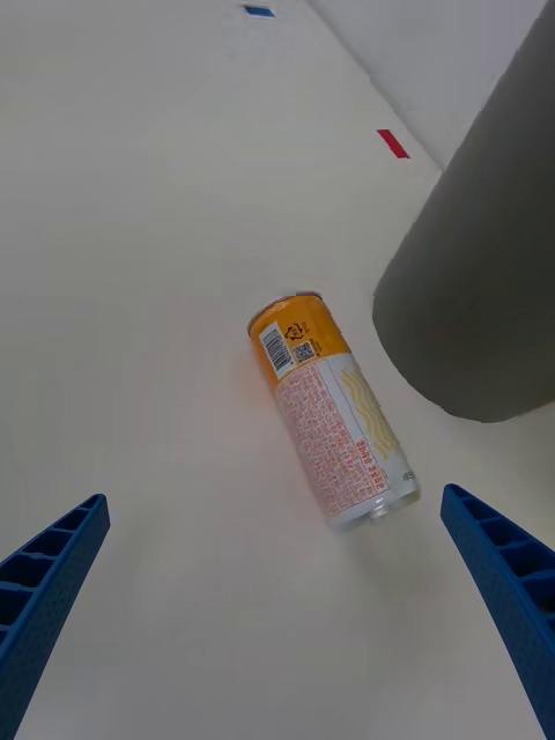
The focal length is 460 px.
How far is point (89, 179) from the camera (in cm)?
33.6
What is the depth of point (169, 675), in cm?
20.4
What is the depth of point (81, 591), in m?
0.209
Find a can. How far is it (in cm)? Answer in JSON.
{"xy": [332, 409], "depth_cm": 24.0}
